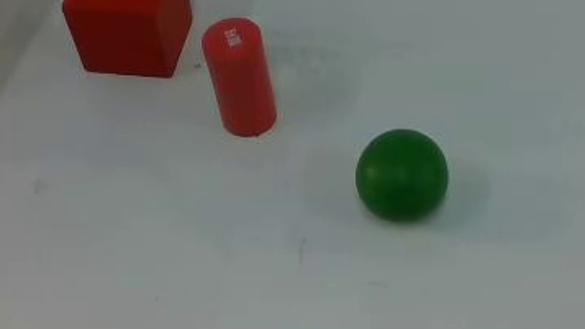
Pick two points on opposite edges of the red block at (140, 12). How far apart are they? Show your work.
Physical span ≈ 7.0 cm
Opposite edges: (62, 8), (190, 16)
Span in the image = √((190 − 62)² + (16 − 8)²) = 128 px
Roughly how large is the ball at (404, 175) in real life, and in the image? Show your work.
Physical span ≈ 4.2 cm
Opposite edges: (356, 175), (448, 175)
Span in the image = 448 − 356 = 92 px
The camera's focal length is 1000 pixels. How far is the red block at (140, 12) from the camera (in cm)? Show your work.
Distance from the camera = focal length × physical span / span in the image = 1000 × 7.0 / 128 = 54.7 cm
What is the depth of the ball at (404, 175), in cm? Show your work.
Distance from the camera = focal length × physical span / span in the image = 1000 × 4.2 / 92 = 45.7 cm
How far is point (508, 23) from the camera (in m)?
0.548
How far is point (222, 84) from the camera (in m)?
0.475
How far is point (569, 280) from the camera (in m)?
0.439
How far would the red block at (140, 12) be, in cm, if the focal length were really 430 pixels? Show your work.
Distance from the camera = focal length × physical span / span in the image = 430 × 7.0 / 128 = 23.5 cm
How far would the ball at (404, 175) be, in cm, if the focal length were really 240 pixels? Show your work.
Distance from the camera = focal length × physical span / span in the image = 240 × 4.2 / 92 = 11.0 cm
